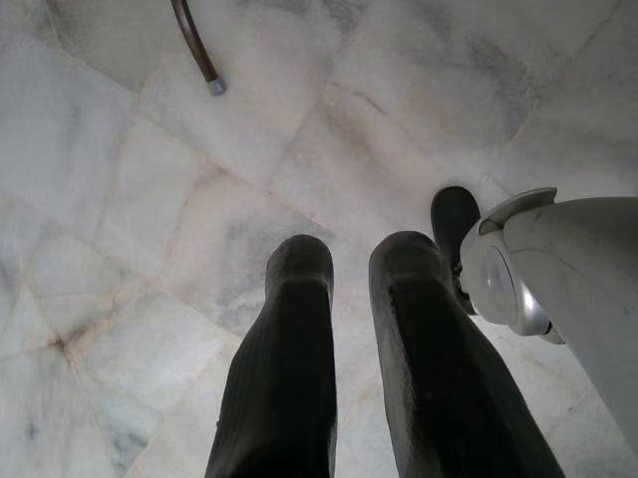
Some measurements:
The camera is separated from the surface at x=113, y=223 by 69 centimeters.
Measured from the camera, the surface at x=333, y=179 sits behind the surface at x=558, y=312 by 42 centimeters.
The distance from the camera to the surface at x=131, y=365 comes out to 72 centimeters.
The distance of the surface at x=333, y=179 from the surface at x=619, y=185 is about 40 centimeters.
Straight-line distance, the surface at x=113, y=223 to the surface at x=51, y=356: 30 centimeters.
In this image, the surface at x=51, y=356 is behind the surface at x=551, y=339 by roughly 50 centimeters.
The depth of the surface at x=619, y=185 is 55 centimeters.
